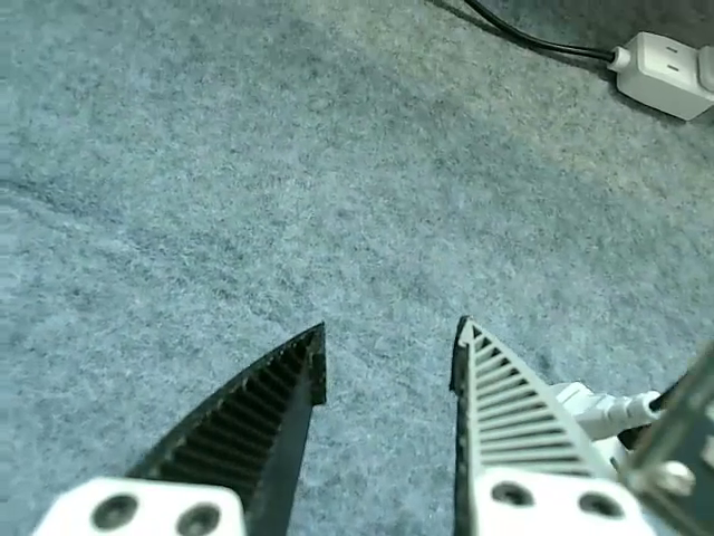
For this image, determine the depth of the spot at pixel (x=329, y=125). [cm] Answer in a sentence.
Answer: Seen from the camera, the spot at pixel (x=329, y=125) lies at a depth of 21 centimeters.
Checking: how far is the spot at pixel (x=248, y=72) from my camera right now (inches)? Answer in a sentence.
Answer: Along the camera's viewing axis, the spot at pixel (x=248, y=72) is 8 inches out.
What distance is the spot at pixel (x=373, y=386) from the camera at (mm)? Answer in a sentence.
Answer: The spot at pixel (x=373, y=386) sits 180 millimeters from the camera.
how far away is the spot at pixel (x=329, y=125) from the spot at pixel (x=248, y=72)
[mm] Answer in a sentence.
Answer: The segment joining the spot at pixel (x=248, y=72) and the spot at pixel (x=329, y=125) has a length of 40 millimeters.
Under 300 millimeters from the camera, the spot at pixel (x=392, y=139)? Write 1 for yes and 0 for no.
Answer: 1
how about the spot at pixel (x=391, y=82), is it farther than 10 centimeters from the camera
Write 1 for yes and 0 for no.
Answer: 1
